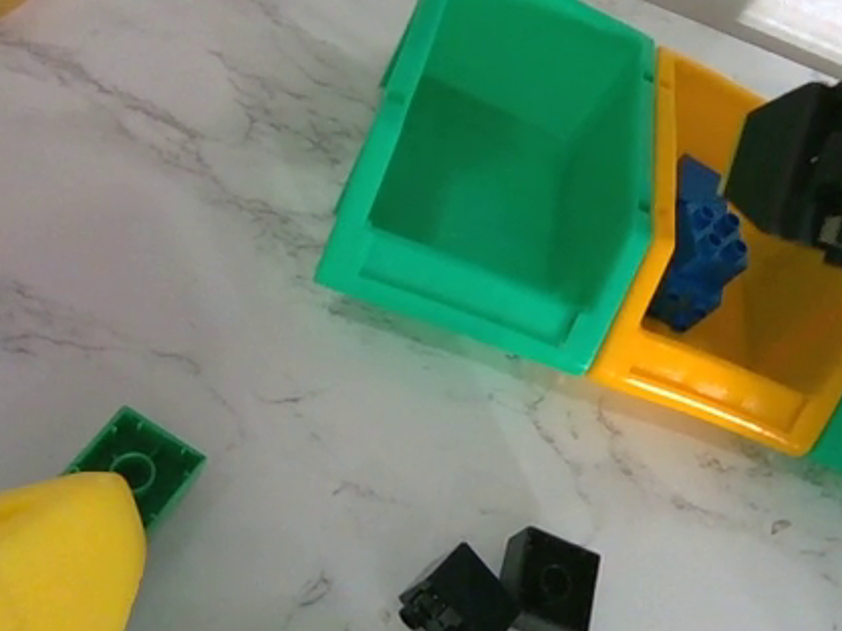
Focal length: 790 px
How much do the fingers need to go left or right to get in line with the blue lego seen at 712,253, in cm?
8.3 centimeters to the right
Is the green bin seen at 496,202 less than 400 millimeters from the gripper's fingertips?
yes
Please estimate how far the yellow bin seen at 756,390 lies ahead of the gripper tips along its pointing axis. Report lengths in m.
about 0.220 meters
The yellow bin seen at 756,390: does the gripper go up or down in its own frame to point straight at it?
down
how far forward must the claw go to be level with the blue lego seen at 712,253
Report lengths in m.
about 0.267 meters
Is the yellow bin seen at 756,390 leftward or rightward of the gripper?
right
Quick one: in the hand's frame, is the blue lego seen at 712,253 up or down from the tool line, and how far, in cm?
10.4 centimeters down
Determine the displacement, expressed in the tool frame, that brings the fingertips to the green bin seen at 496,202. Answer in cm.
2.2 centimeters to the left, 9.5 centimeters down, 30.2 centimeters forward
